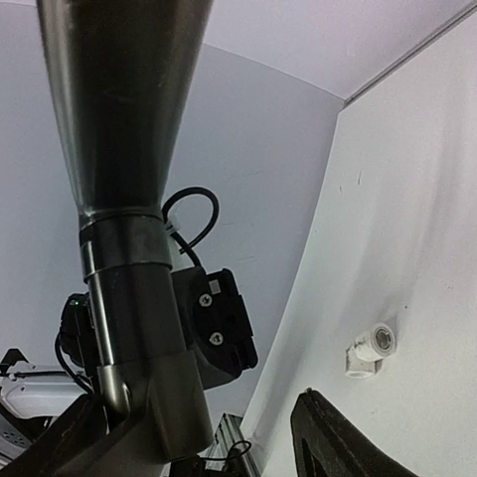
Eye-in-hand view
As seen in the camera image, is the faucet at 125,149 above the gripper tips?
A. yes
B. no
A.
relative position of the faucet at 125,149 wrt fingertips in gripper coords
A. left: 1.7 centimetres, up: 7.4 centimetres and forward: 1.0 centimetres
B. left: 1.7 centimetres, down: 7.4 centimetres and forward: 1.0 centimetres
A.
